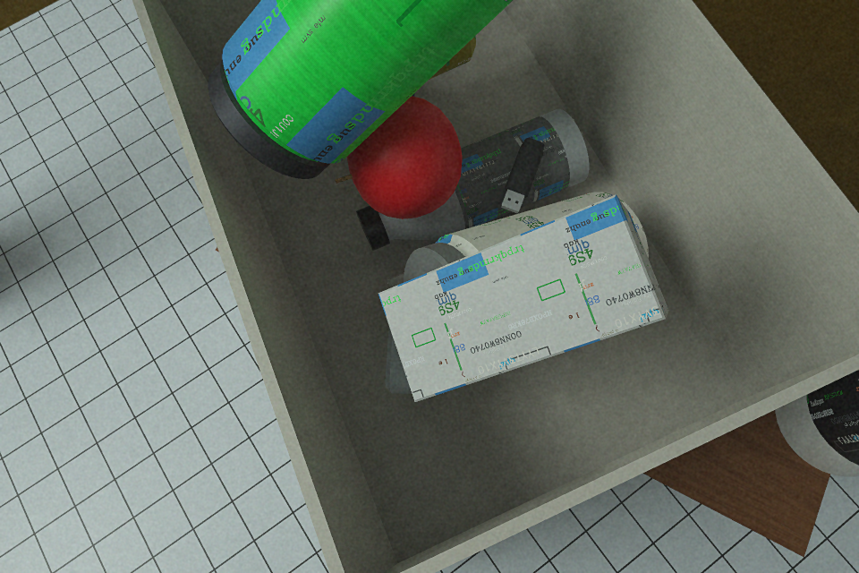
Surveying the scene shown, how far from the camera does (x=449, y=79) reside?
0.51 meters

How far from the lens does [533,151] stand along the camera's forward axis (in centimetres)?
40.5

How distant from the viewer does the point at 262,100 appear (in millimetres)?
290

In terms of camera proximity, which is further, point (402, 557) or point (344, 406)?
point (344, 406)

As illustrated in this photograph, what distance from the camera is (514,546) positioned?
15.15 inches

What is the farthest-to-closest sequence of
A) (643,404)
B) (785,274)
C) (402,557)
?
(643,404), (402,557), (785,274)

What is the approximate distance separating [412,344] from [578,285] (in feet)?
0.22

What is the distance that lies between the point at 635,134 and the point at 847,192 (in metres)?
0.98

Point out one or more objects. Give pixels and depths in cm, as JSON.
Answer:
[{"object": "bottle", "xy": [491, 181], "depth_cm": 41.3}, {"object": "plug", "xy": [523, 174], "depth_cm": 40.3}]

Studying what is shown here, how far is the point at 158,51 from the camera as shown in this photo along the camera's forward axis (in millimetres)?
317

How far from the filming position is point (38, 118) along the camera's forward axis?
0.52 metres

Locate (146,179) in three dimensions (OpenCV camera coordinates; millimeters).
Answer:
(-224, -85, 491)

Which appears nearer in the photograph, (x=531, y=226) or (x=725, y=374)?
(x=531, y=226)

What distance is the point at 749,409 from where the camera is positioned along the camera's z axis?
0.24 metres

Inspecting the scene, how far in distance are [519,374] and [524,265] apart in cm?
20.6

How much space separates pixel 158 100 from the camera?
1.697 ft

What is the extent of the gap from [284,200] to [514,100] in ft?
0.65

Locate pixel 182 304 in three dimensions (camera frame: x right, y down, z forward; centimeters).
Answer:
(-18.0, 1.3, 45.2)
